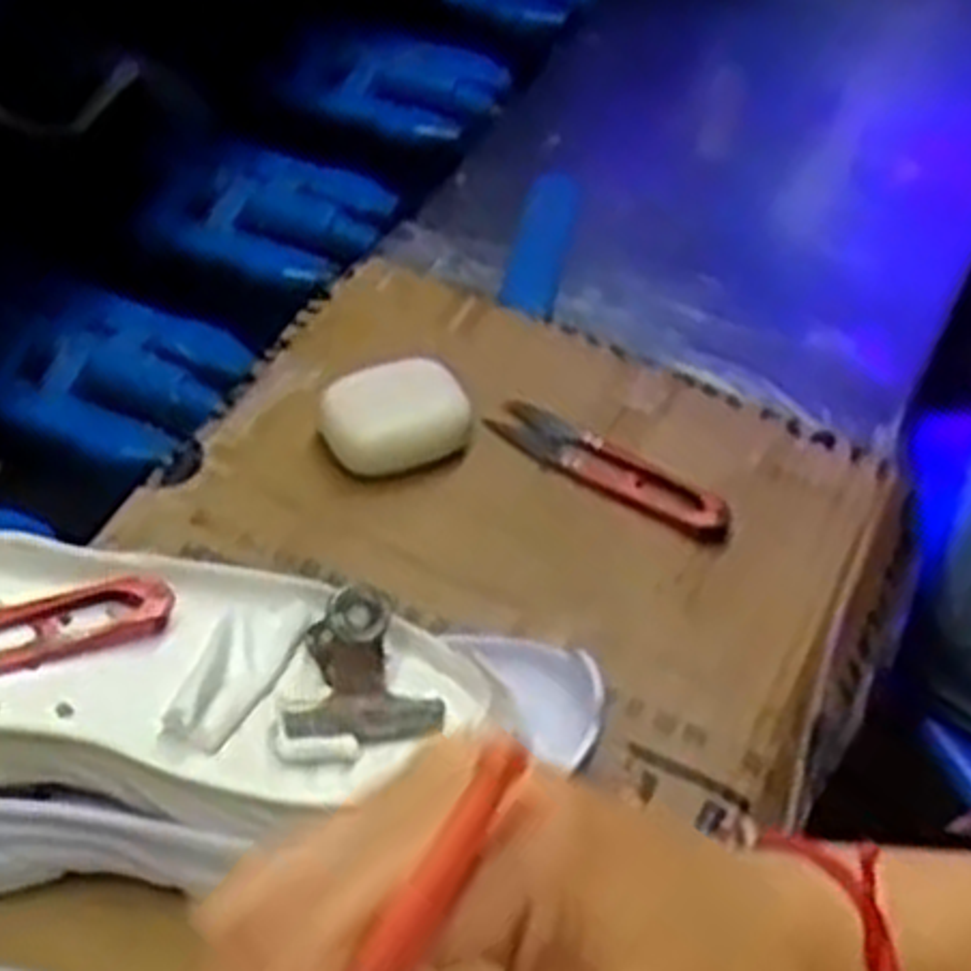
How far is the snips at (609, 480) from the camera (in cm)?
66.1
